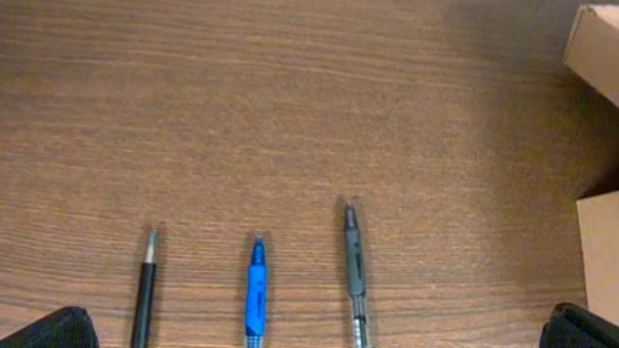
Would a sideways shift to the camera's left take the gripper away from or toward the blue pen @ (255, 301)? Answer: toward
To get farther from the blue pen @ (255, 301), which way should the gripper slide sideways in the camera's view, left or right? Answer: right
